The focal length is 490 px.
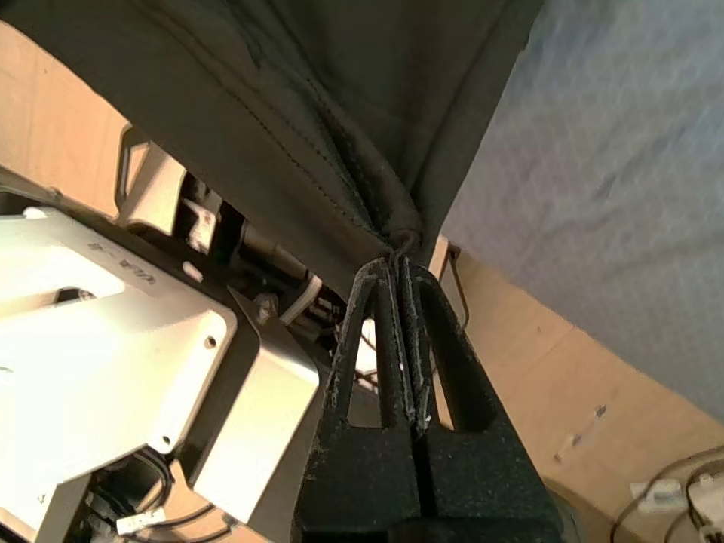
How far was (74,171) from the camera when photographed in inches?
44.54

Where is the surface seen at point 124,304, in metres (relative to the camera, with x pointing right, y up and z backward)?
(-0.160, -0.022, -0.325)

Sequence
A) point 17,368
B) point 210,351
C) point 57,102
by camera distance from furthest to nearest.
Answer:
point 57,102 → point 210,351 → point 17,368

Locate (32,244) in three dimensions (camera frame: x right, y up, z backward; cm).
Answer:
(-23.0, 1.9, -33.4)

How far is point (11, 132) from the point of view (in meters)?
1.15

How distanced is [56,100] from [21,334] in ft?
3.58

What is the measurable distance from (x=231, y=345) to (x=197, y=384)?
44 mm

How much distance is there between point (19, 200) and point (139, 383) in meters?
0.19

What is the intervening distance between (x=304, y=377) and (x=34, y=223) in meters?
0.23

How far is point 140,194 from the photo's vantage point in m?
0.77

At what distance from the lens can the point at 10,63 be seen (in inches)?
43.52

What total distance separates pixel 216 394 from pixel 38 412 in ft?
0.51

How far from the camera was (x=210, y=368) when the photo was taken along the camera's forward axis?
395 mm

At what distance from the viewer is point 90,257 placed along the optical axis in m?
0.36

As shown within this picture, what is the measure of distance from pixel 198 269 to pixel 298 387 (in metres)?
0.15

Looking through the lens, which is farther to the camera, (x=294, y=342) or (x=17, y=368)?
(x=294, y=342)

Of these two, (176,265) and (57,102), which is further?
(57,102)

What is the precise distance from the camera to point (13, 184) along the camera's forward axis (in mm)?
395

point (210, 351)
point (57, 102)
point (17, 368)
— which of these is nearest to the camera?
point (17, 368)

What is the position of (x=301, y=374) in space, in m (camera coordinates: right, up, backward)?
(-0.047, -0.080, -0.377)

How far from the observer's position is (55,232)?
36.2 centimetres

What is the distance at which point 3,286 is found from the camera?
31.9 centimetres
